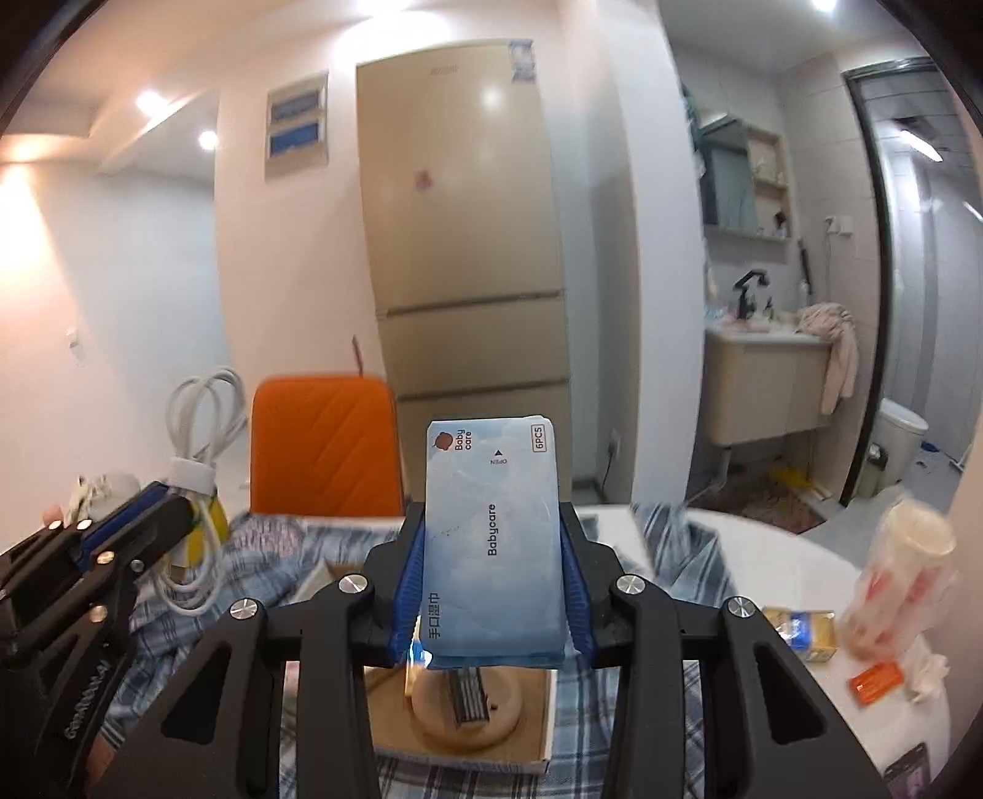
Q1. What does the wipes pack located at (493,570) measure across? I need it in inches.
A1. About 1.5 in.

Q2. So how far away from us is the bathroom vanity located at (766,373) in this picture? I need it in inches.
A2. Roughly 43.7 in from the viewpoint.

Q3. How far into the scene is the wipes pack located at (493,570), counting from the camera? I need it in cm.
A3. About 9.7 cm.

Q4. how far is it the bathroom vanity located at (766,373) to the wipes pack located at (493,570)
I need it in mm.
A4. Estimated: 1443 mm.

